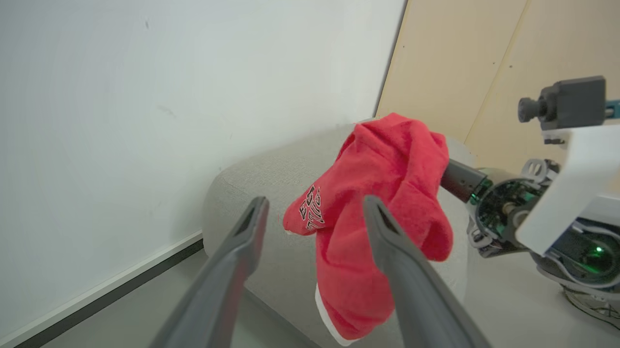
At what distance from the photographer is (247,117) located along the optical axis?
0.705 meters

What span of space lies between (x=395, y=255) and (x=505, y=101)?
1.501m

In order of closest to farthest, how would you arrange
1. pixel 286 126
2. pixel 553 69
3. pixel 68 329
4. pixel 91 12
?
pixel 91 12 → pixel 68 329 → pixel 286 126 → pixel 553 69

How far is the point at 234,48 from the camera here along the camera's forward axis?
578 millimetres

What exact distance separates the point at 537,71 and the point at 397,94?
65.0 cm

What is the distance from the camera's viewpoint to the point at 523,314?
2.317 ft

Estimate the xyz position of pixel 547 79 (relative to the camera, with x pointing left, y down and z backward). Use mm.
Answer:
(-1089, -484, -1027)

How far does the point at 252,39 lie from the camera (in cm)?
61.0

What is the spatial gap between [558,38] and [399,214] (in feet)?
4.809

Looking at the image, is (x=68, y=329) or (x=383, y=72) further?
(x=383, y=72)

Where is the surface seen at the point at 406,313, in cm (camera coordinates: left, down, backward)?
(-2.8, 3.8, -6.8)

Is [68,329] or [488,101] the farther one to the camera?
[488,101]

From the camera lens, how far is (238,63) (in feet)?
1.984

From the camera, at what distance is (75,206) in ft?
1.383

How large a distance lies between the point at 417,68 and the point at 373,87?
0.257 m

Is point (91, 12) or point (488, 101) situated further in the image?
point (488, 101)

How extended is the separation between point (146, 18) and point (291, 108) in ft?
1.648

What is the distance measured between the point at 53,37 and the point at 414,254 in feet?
1.738

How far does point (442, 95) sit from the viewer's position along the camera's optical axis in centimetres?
130.2

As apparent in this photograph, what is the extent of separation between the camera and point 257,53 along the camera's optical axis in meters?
0.641

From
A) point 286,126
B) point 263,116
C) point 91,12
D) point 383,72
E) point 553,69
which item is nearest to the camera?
point 91,12

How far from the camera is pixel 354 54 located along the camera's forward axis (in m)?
1.077

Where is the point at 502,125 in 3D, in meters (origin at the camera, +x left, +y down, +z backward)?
(-0.996, -0.307, -1.194)
